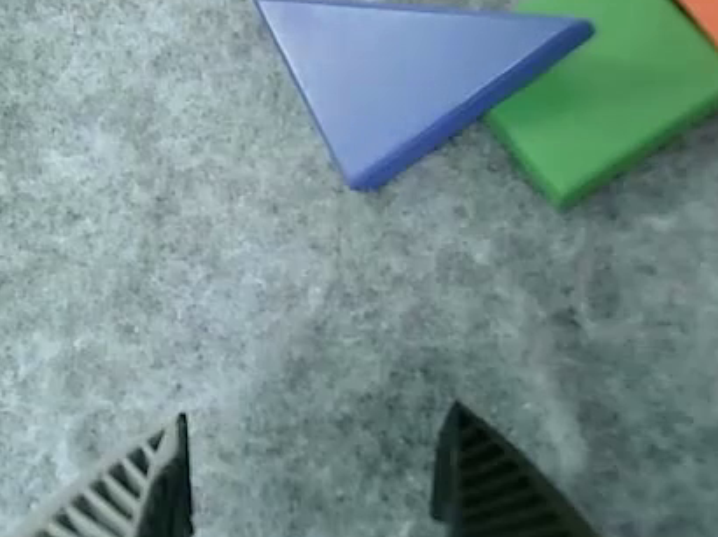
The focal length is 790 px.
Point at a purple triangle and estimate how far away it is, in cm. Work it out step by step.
Location: (407, 76)
Endpoints: (414, 163), (424, 8)
Size in the image = √((424 - 414)² + (163 - 8)²) = 155 px
Real size ≈ 2.8 cm
Distance from the camera = focal length × real size / size in the image = 790 × 2.8 / 155 = 14.3 cm
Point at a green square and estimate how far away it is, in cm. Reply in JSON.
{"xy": [617, 84], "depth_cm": 13.8}
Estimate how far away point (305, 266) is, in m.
0.158
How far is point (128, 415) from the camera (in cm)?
16.1
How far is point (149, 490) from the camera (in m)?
0.106
